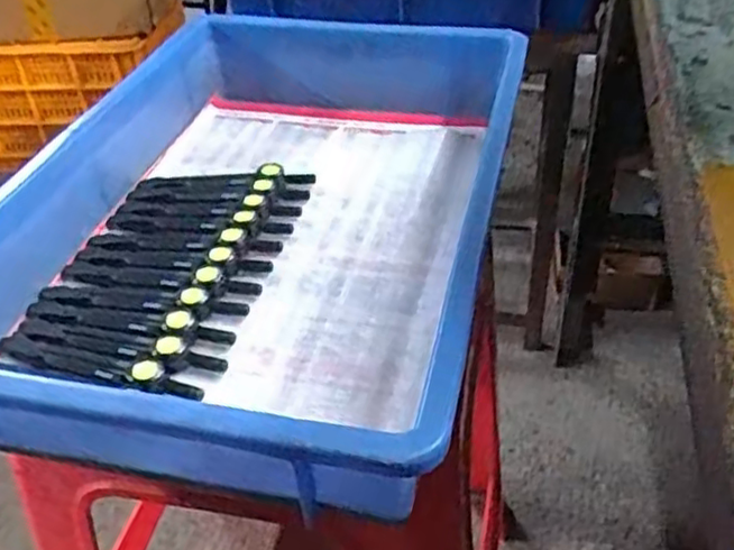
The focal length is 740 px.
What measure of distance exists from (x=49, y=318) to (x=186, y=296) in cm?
8.3

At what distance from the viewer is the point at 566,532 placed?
862 mm

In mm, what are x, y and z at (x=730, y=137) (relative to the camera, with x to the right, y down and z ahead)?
(133, -50, 271)

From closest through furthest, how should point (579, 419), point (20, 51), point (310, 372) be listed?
point (310, 372)
point (579, 419)
point (20, 51)

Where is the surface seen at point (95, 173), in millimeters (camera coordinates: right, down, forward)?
(-196, -73, 536)

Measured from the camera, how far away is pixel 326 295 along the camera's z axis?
0.462 meters

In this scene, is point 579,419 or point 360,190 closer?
point 360,190

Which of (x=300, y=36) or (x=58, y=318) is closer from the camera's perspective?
(x=58, y=318)

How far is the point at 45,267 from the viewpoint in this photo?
0.487m

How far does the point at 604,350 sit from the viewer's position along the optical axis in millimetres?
1061

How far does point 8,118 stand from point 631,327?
52.17 inches

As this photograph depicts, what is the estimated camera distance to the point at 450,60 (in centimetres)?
61.7

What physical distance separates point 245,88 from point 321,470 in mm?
516

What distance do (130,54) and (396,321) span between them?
128.1cm

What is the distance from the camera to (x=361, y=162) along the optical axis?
0.582 meters

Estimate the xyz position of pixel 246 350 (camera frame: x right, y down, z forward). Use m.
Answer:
(-0.069, 0.043, 0.423)

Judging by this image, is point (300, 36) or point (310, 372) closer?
point (310, 372)

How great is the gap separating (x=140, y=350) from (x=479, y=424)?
0.376 metres

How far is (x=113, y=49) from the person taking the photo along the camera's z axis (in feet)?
4.969

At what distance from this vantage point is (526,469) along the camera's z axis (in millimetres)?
929

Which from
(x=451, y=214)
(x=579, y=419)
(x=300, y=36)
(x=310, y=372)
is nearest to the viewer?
(x=310, y=372)

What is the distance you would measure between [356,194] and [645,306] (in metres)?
0.716

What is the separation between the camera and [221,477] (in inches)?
13.21
